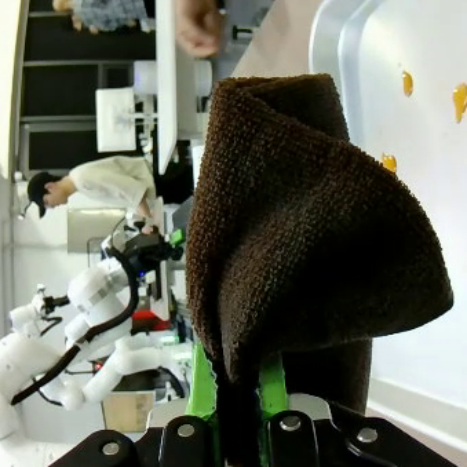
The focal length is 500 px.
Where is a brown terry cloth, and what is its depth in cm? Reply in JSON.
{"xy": [316, 254], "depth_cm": 11.2}
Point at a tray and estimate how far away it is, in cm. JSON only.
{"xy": [447, 2], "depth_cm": 29.4}
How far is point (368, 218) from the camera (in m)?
0.111
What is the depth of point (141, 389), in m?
3.167
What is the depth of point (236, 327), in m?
0.115
